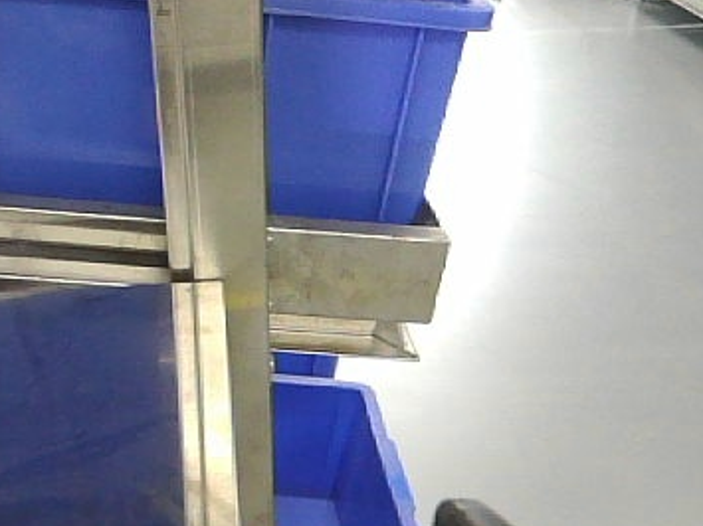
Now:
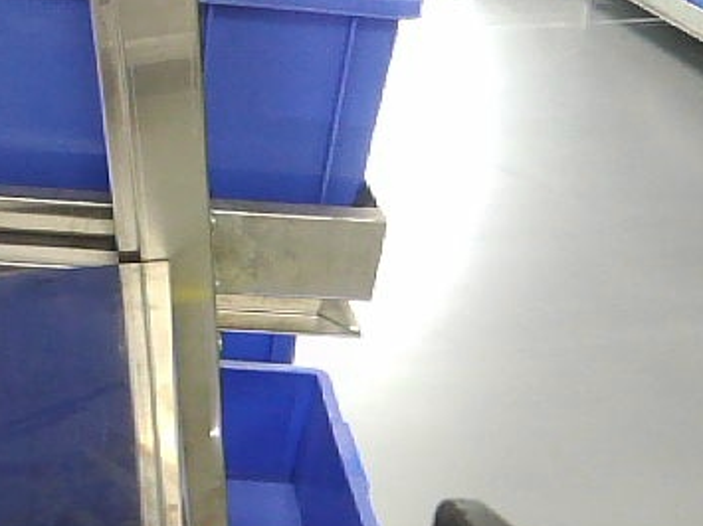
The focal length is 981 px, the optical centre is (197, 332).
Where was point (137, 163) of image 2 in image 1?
[193, 179]
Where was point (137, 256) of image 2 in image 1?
[190, 274]
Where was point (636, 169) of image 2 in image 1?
[687, 179]
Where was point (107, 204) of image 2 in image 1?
[160, 219]
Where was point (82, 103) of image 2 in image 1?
[135, 115]
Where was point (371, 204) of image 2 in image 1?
[432, 223]
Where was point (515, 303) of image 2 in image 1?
[562, 316]
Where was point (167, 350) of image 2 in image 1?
[223, 378]
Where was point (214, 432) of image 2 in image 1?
[265, 457]
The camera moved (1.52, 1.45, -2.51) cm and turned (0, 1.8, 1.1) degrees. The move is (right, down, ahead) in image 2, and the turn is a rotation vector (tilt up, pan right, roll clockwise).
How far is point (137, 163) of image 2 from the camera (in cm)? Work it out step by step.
Match in image 1: (193, 179)
Lens distortion: small
Corrected for the turn = (193, 179) rotated by (0, -1.8, -1.1) degrees = (159, 179)
Disparity in x = 159 - 137 = 22 px
Pixels from centre = 159 - 197 = -38 px
Depth = (focal length × move right - pixels from centre × move ahead) / disparity = (981 × 1.52 - (-38) × (-2.51)) / 22 = (1491.12 - 95.38) / 22 = 1395.74 / 22 = 63.4 cm
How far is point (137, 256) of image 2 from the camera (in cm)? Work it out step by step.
Match in image 1: (190, 274)
Lens distortion: small
Corrected for the turn = (190, 274) rotated by (0, -1.8, -1.1) degrees = (158, 274)
Disparity in x = 158 - 137 = 21 px
Pixels from centre = 158 - 197 = -39 px
Depth = (focal length × move right - pixels from centre × move ahead) / disparity = (981 × 1.52 - (-39) × (-2.51)) / 21 = (1491.12 - 97.89) / 21 = 1393.23 / 21 = 66.3 cm
